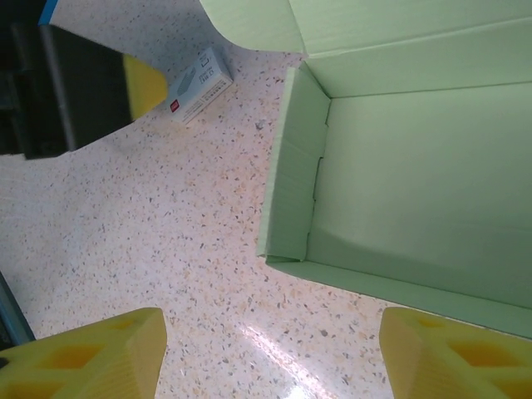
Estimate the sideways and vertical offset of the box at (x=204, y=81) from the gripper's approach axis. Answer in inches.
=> Move 1.9 inches left and 1.8 inches up.
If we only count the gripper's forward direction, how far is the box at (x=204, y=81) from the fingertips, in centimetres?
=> About 18.8 centimetres, forward only.
